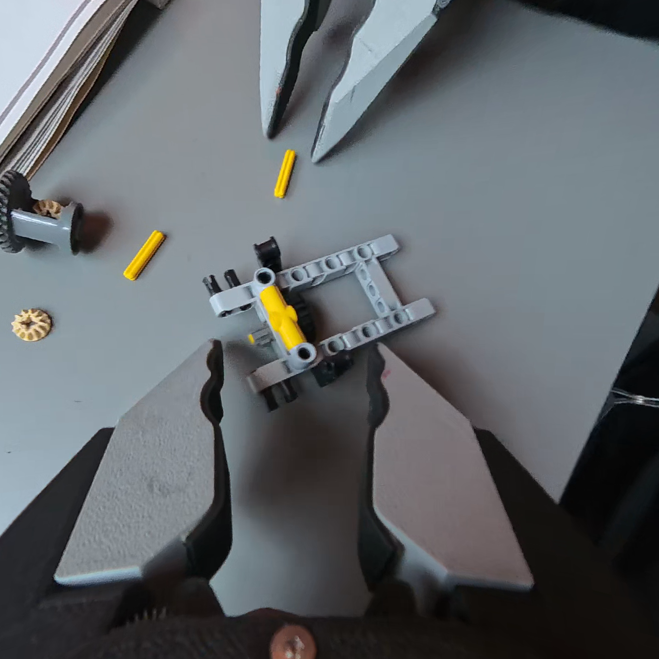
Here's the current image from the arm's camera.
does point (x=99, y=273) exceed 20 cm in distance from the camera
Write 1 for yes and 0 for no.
0
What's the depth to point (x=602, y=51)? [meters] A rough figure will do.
The camera is 0.25 m from point (x=602, y=51).
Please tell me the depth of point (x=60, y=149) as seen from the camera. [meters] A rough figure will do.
Point (x=60, y=149) sits about 0.17 m away.
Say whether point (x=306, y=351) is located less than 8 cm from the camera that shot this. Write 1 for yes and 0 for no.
0
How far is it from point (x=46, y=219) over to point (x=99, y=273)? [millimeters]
25 mm or so.
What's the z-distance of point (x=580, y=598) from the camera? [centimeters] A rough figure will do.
Looks like 6 cm.
